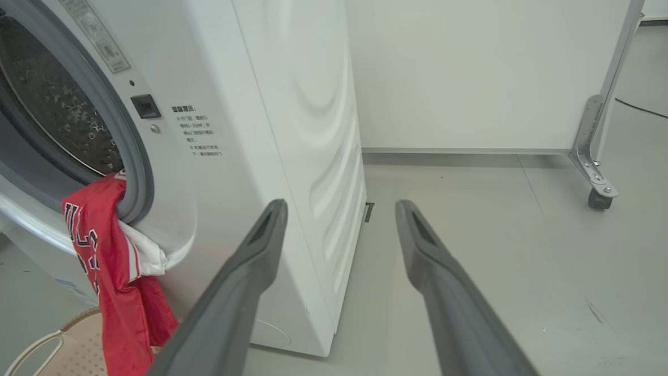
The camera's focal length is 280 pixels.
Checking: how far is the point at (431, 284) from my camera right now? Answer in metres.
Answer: The depth is 0.076 m.
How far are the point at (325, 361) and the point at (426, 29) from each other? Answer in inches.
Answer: Roughly 31.4 in in a straight line.
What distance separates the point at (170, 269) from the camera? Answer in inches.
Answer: Roughly 15.3 in.
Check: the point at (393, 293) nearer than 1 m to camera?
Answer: Yep
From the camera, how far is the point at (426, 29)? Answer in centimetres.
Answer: Maybe 72.1 cm.
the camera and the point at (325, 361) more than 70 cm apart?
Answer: Nope
